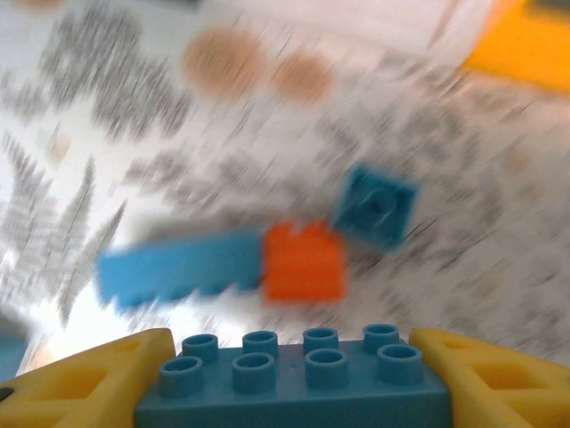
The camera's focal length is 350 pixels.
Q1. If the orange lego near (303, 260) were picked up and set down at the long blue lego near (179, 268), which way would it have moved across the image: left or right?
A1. left

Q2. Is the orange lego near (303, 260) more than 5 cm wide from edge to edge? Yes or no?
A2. no

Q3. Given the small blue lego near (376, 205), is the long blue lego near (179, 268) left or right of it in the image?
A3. left

